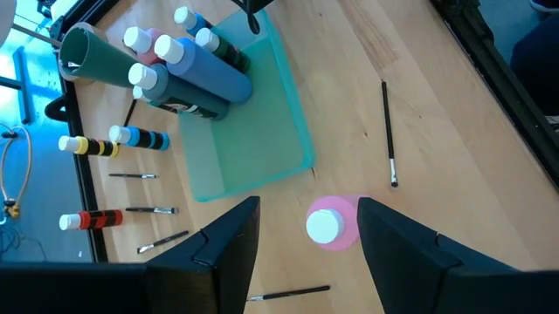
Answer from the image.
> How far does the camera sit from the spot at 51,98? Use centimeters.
233.9 centimeters, roughly.
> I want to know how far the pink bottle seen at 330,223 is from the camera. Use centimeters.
I'd say 22.7 centimeters.
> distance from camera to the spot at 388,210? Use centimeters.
Approximately 9.0 centimeters.
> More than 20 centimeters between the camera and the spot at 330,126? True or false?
true
